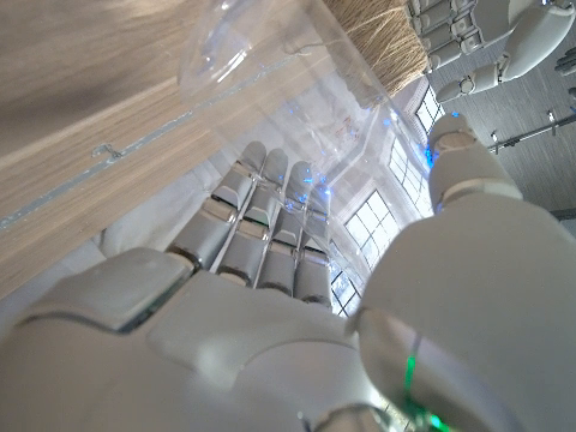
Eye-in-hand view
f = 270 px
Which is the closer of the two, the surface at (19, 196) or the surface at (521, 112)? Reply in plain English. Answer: Looks like the surface at (19, 196).
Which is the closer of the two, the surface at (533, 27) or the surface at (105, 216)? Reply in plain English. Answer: Looks like the surface at (533, 27).
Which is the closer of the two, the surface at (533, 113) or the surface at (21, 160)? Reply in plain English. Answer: Looks like the surface at (21, 160).
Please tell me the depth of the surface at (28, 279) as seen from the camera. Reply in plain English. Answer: It's about 14.8 in away.
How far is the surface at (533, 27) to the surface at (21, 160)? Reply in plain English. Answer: Just about 17.7 in.
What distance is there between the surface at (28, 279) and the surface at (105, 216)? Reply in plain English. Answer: Estimated: 5.0 in.
